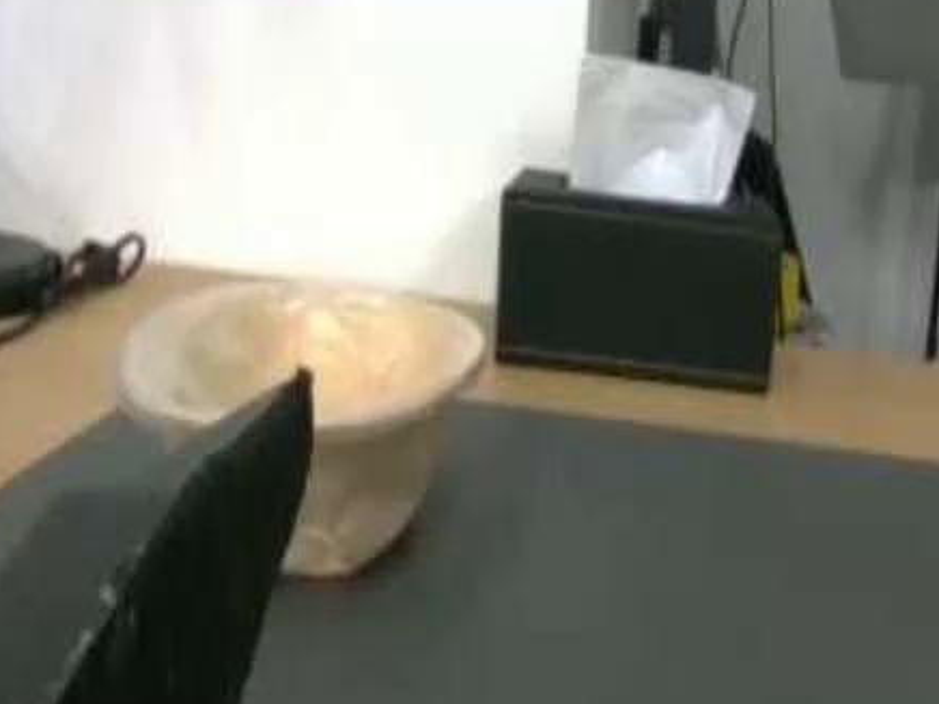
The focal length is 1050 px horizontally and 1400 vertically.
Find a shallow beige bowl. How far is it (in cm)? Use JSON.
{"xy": [386, 354], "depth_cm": 54.5}
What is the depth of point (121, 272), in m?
0.824
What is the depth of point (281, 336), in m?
0.535
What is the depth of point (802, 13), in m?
2.735
